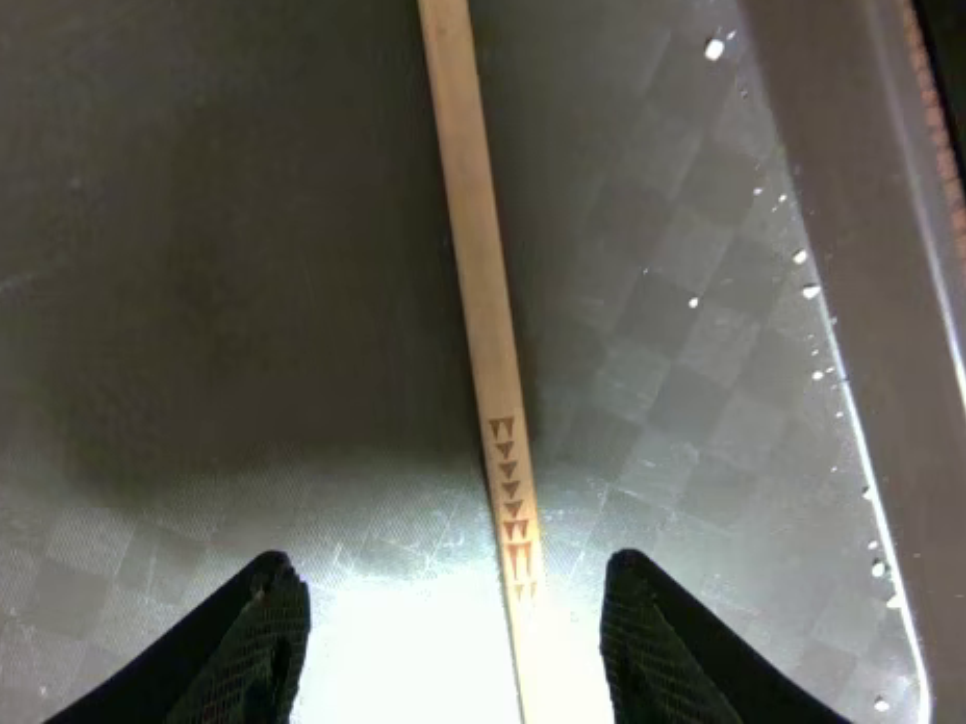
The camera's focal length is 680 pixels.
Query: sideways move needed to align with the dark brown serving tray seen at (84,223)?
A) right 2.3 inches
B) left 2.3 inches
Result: B)
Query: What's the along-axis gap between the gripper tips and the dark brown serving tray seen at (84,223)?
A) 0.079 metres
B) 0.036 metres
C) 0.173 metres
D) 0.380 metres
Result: B)
